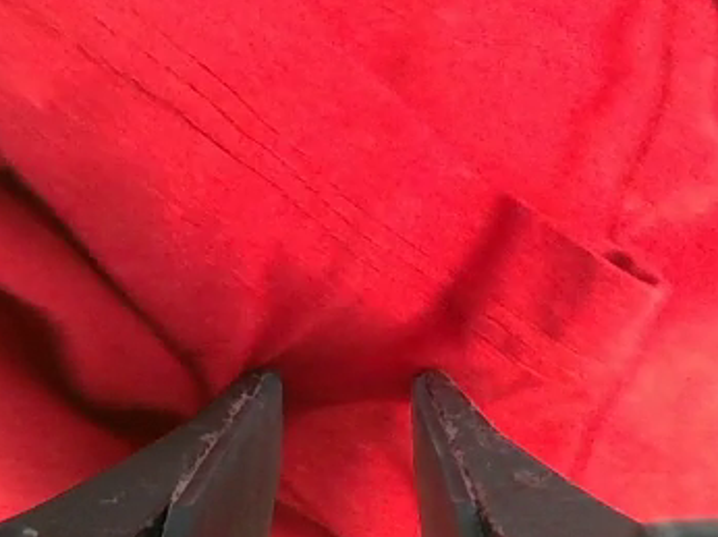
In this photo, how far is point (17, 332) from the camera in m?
0.126

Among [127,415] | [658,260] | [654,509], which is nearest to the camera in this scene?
[127,415]

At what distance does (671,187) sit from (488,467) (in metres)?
0.081

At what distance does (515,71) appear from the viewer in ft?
0.446

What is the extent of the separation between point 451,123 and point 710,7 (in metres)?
0.055

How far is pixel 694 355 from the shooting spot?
0.542 feet

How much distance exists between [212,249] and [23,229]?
1.11 inches

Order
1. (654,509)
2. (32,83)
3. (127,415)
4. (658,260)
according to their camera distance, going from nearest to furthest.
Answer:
1. (32,83)
2. (127,415)
3. (658,260)
4. (654,509)

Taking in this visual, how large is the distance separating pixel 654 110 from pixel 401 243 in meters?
0.054

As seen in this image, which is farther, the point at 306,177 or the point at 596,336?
the point at 596,336

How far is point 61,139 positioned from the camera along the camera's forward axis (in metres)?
0.115

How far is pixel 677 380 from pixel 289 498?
0.083 m

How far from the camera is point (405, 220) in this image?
0.133m

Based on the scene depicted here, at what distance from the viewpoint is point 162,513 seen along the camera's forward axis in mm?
89

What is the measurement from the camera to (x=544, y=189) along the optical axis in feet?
0.467

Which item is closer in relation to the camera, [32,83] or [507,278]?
[32,83]

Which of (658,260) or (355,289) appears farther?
(658,260)

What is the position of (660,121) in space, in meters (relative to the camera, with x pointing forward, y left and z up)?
(0.146, -0.055, 0.027)

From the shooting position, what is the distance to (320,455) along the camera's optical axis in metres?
0.147

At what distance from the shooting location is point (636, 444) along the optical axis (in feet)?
0.556

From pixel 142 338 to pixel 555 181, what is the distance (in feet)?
0.247

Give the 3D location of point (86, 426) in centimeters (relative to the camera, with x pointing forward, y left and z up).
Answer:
(13.0, 4.4, -2.5)

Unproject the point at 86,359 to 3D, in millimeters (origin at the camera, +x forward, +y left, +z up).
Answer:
(128, 43, -14)
